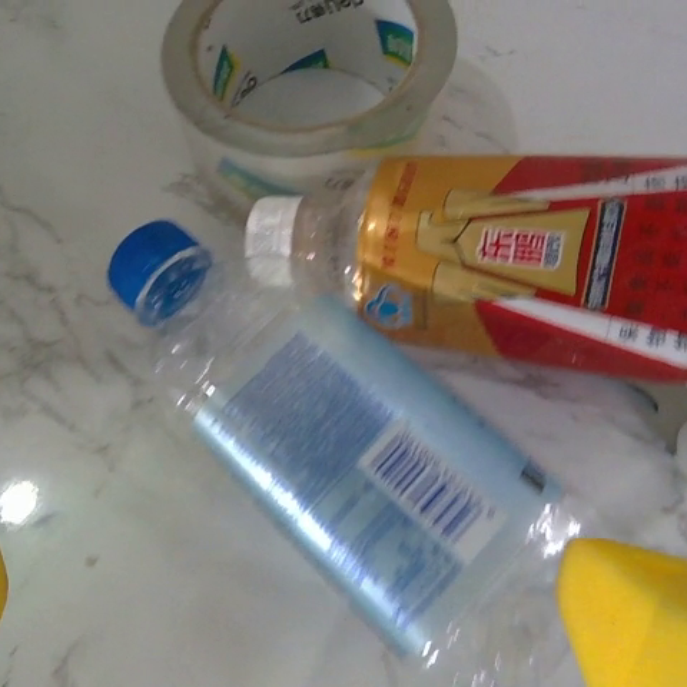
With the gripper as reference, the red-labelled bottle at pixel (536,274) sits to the right.
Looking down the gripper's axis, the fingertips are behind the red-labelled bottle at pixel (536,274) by 2.6 in.
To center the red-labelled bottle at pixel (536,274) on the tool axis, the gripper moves 2.5 in right and 1.2 in up.
